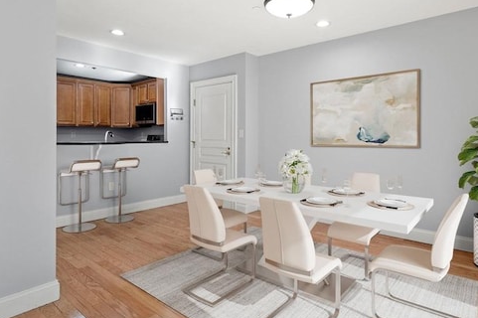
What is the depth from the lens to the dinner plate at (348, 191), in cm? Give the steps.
Edge pixels: (328, 191), (364, 191)
Physical size across the line of sight ≈ 31.4 cm
Size in the image = 364 - 328 = 36 px
Focal length ≈ 290 px
Distance = focal length · physical size / size in the image = 290 · 31.4 / 36 = 252.9 cm
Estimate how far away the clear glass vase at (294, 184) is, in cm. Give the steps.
Edge pixels: (282, 183), (306, 183)
Physical size across the line of sight ≈ 20.7 cm
Size in the image = 306 - 282 = 24 px
Distance = focal length · physical size / size in the image = 290 · 20.7 / 24 = 250.1 cm
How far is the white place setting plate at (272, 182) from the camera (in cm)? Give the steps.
Edge pixels: (260, 182), (282, 184)
Physical size across the line of sight ≈ 23.2 cm
Size in the image = √((282 - 260)² + (184 - 182)²) = 22 px
Distance = focal length · physical size / size in the image = 290 · 23.2 / 22 = 305.8 cm
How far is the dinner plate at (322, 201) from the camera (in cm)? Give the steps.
Edge pixels: (304, 199), (340, 201)
Physical size across the line of sight ≈ 27.5 cm
Size in the image = √((340 - 304)² + (201 - 199)²) = 36 px
Distance = focal length · physical size / size in the image = 290 · 27.5 / 36 = 221.5 cm
